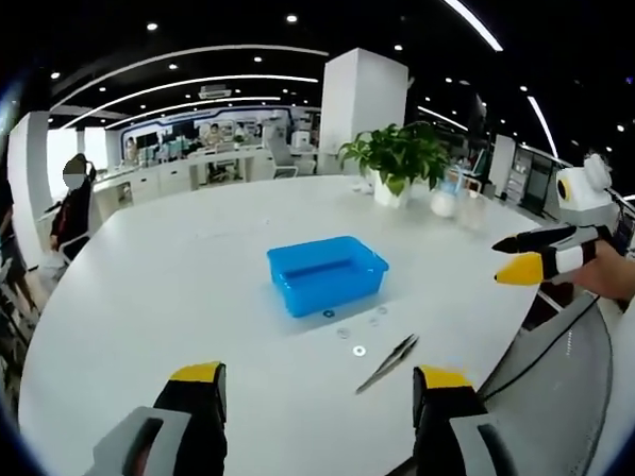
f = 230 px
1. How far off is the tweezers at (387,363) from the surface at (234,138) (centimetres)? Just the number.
527.6
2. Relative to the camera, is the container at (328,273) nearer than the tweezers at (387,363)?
No.
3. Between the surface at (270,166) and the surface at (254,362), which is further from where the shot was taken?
surface at (270,166)
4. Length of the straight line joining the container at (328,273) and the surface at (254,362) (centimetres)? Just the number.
21.4
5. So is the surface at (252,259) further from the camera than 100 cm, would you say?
No.
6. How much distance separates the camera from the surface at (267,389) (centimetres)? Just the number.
20.3
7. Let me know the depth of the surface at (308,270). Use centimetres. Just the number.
40.6
